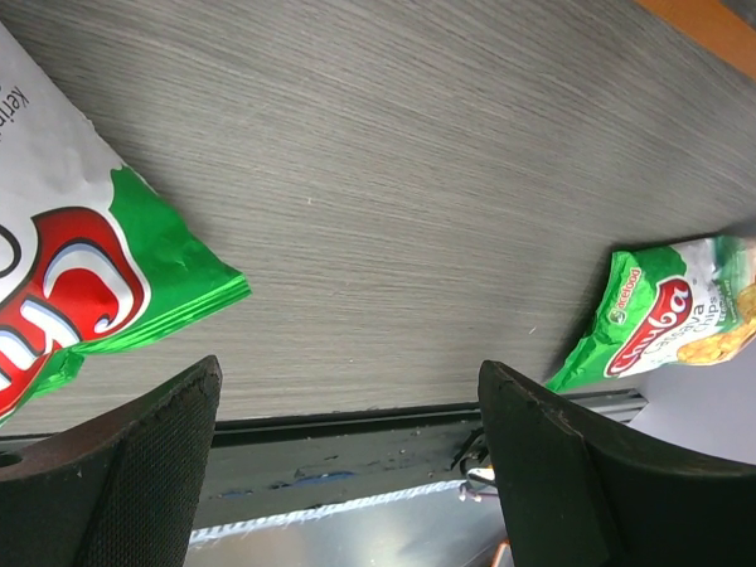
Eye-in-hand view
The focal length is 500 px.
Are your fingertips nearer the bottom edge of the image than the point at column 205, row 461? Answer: No.
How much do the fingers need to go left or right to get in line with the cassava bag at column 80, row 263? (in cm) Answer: 8.9 cm left.
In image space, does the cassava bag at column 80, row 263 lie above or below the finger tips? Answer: Above.
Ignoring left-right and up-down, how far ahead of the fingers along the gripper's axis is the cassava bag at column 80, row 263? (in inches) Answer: 1.2 in.
